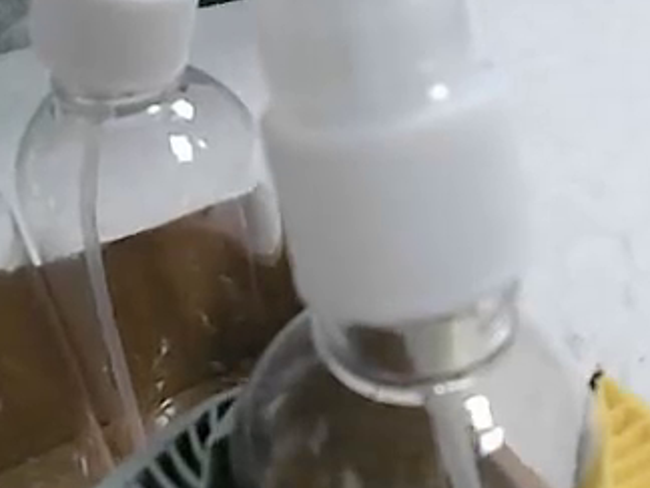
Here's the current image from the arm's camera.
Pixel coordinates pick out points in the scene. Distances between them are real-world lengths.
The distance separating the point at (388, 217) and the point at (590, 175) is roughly 227 millimeters.
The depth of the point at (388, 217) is 81 millimeters.
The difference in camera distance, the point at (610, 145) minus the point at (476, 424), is 210 millimeters.
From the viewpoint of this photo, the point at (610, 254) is 262 millimeters away.
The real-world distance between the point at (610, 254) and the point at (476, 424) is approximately 182 millimeters.
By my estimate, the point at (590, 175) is 293 millimeters from the camera.
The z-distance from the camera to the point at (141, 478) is 109 millimeters.
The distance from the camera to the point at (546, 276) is 258 millimeters.
